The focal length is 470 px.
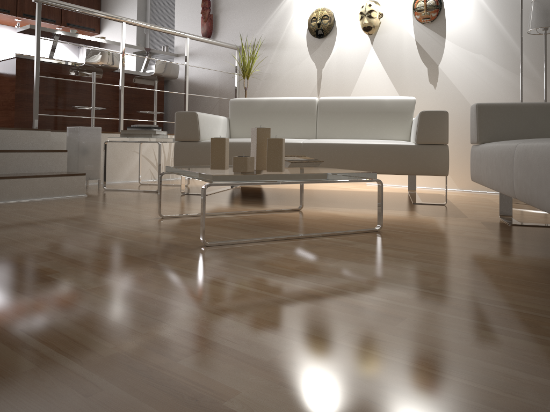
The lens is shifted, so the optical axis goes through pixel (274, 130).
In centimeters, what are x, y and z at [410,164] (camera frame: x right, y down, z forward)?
(81, 21, 283)

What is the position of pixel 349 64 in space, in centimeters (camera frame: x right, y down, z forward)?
(72, -64, 454)

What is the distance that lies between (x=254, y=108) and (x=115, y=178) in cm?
145

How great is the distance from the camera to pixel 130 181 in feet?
14.0

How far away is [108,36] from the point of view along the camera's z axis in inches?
282

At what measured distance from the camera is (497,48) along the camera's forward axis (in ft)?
12.2

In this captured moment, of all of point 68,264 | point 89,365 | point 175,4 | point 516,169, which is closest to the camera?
point 89,365

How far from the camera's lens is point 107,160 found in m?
4.10

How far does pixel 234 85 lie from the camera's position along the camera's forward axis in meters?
5.48

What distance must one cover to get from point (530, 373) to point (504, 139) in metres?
1.64

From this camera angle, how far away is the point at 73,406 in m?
0.64

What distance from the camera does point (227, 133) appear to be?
369 centimetres

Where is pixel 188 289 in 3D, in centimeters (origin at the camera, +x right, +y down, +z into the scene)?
(-21, 39, 116)

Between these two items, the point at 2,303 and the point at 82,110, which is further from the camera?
the point at 82,110

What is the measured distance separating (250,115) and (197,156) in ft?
2.40

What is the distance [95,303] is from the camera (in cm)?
105

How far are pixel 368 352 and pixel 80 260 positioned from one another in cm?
97

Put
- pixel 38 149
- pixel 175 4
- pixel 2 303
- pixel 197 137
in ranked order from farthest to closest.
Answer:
pixel 175 4
pixel 38 149
pixel 197 137
pixel 2 303

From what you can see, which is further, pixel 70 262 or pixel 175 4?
pixel 175 4

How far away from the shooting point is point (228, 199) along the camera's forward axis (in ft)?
9.94

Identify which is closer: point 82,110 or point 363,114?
point 363,114

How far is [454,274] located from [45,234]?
1.48m

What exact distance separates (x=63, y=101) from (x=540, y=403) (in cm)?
524
